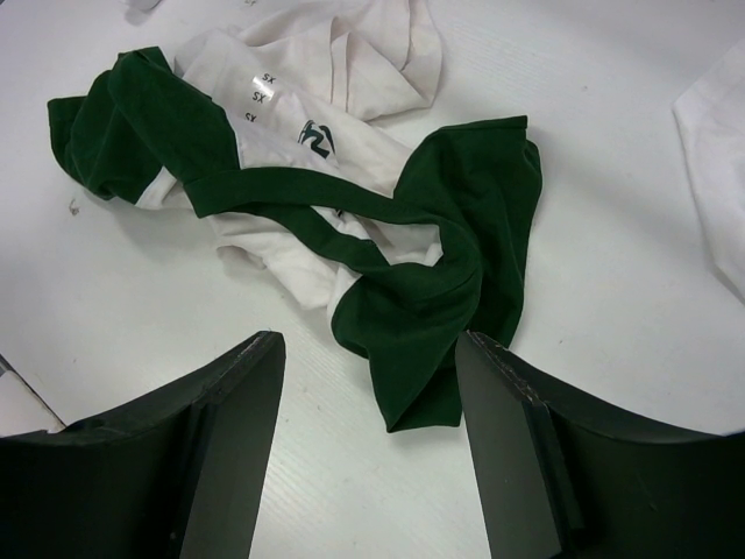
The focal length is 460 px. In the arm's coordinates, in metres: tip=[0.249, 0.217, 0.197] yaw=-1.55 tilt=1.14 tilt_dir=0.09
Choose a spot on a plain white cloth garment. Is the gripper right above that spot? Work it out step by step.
Plain white cloth garment: pixel (710, 111)
Where the gripper would land: (410, 374)
Gap right in the image ~ 0.234 m
Gap up in the image ~ 0.200 m
Image right, in the arm's axes = (cos(yaw), sin(yaw)) = (cos(-1.55), sin(-1.55)) = (0.021, -1.000)
Image up, in the arm's axes = (-sin(yaw), cos(yaw)) = (1.000, 0.021)
Move = gap right * image right + gap up * image up = 0.234 * (0.021, -1.000) + 0.200 * (1.000, 0.021) = (0.205, -0.230) m
Target = tip + move = (0.249, 0.217) + (0.205, -0.230) = (0.454, -0.013) m
Length of the move = sqrt(0.205**2 + (-0.230)**2) = 0.308 m
Lined up (within 0.02 m)? 0.308 >= 0.02, so no
